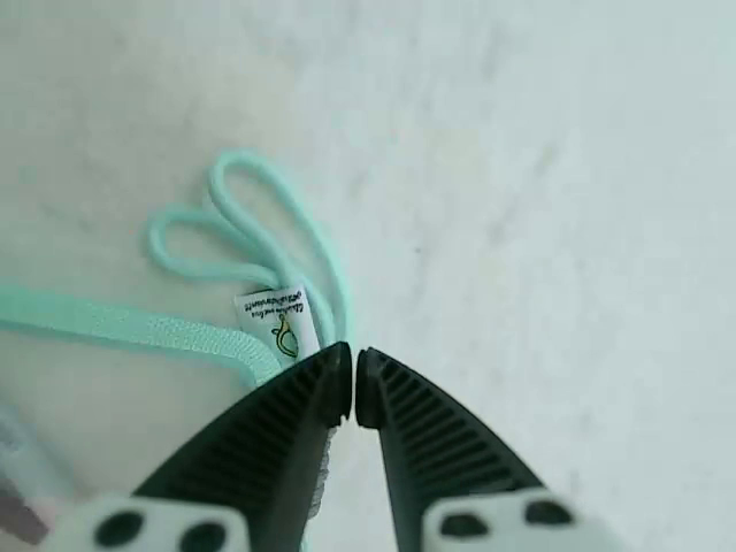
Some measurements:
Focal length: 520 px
(1) Measure how far the point at (553, 153) and the point at (7, 223) are from each other. In cm, please.
Solution: 19
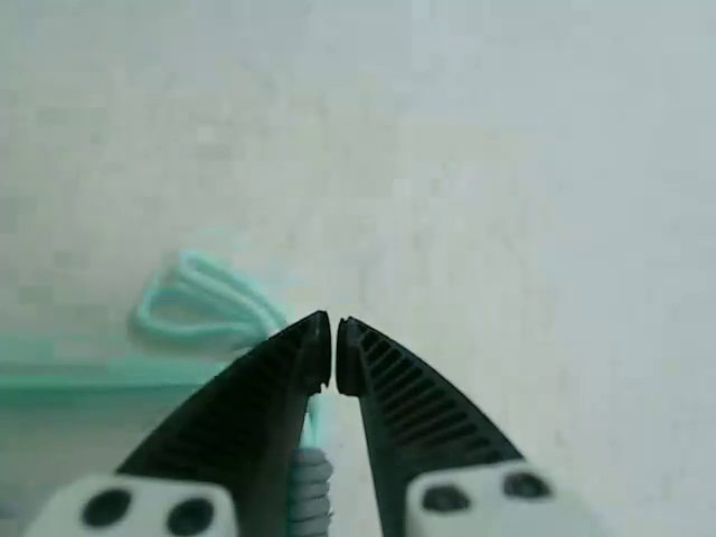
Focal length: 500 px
(2) Measure how far the point at (105, 507) and the point at (8, 459) are from each other. In cm, please.
Solution: 14
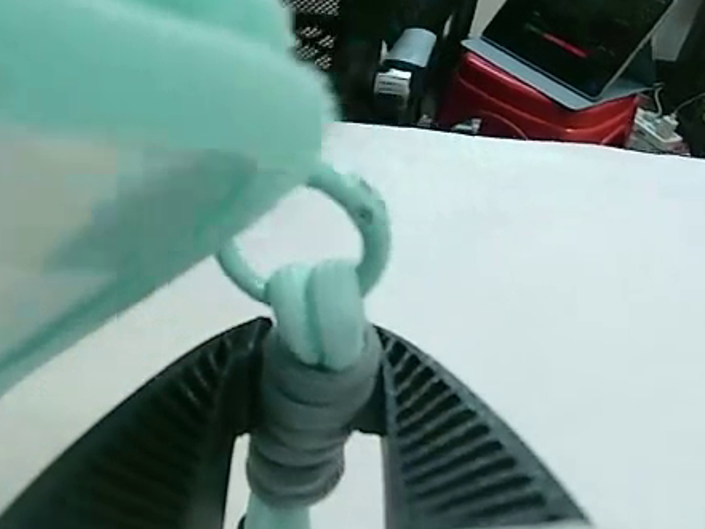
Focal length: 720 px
(3) Measure how far the point at (547, 353) and the point at (661, 280) are from each other. In cm, please.
Solution: 8
